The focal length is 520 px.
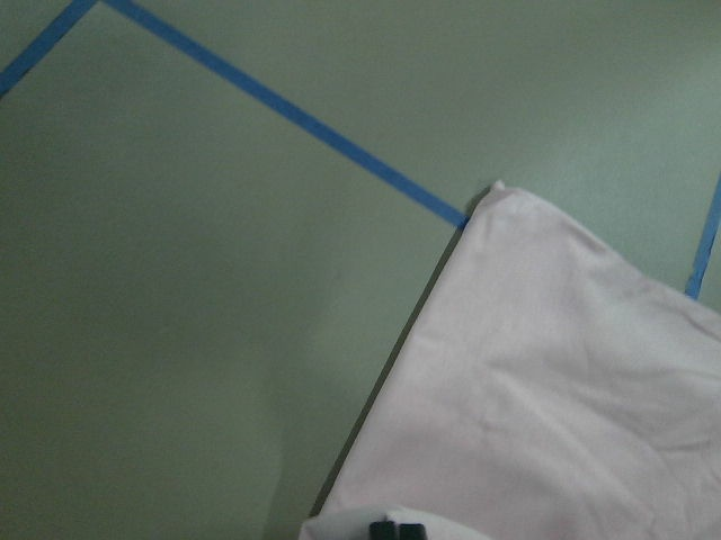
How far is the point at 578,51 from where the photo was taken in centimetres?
36.4

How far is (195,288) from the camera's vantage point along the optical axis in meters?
0.268

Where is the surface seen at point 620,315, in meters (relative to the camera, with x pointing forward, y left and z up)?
(0.317, -0.157, -0.026)

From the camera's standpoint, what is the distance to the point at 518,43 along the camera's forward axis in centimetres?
35.4

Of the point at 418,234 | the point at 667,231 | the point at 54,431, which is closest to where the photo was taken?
the point at 54,431

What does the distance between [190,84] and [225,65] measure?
2.4cm

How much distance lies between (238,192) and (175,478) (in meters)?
0.147

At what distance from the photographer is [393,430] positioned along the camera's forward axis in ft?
0.892

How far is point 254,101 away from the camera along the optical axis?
30.1cm

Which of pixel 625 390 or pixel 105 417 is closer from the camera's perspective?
pixel 105 417

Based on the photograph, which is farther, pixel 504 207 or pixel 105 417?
pixel 504 207

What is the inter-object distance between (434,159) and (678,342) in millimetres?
188

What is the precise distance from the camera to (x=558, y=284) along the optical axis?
313 millimetres

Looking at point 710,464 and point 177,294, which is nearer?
point 177,294

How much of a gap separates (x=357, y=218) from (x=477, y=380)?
0.367 ft

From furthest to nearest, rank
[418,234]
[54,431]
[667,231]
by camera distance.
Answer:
[667,231] → [418,234] → [54,431]

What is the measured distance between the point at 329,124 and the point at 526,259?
141 mm

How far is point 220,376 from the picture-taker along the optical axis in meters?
0.260

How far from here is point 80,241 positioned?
0.261m

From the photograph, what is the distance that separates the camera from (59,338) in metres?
0.248

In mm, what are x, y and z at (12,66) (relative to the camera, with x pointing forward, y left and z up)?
(274, 184, 109)

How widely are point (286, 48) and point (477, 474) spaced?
0.871ft

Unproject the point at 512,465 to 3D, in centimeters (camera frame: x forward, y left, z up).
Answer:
(28.0, -8.1, -10.3)
